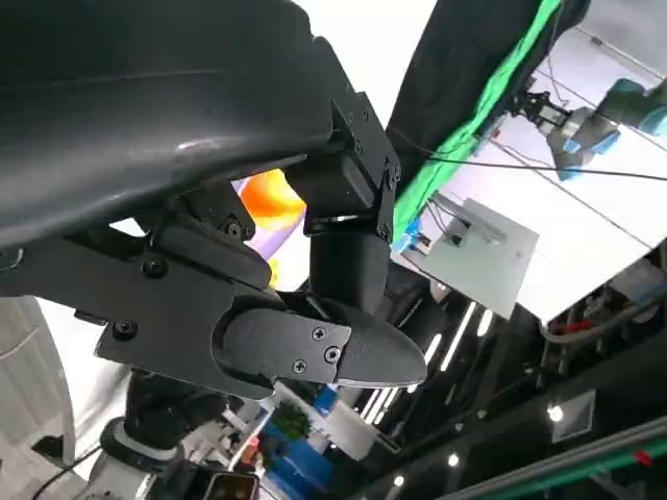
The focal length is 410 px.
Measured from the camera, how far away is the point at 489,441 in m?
3.544

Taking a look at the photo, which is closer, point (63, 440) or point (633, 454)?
point (63, 440)

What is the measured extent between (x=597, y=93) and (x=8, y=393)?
248.3cm

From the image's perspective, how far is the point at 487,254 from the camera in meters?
1.576

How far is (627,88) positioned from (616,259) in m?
1.384

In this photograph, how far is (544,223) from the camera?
86.96 inches

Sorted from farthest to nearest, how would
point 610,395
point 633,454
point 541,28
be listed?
point 610,395 → point 633,454 → point 541,28

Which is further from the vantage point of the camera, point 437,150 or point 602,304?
point 602,304

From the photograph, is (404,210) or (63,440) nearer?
(63,440)

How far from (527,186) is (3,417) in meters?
2.514

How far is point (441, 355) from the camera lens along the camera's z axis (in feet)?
16.503

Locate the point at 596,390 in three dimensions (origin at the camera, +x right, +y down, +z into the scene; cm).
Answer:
(190.0, 102.7, 299.6)

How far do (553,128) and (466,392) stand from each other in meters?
4.063

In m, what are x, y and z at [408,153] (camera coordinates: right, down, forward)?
(0.157, -0.224, 0.936)

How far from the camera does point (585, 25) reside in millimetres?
1550

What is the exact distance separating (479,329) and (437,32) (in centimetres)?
466.7

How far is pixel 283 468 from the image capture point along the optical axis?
5137 millimetres

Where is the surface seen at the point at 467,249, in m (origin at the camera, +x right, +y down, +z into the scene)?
(0.494, -0.009, 1.581)

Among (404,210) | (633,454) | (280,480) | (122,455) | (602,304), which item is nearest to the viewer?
(122,455)

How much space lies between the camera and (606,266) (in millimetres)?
2150

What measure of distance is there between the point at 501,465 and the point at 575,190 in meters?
2.671

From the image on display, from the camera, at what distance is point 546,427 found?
327.3 centimetres

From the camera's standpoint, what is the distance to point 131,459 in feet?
1.257
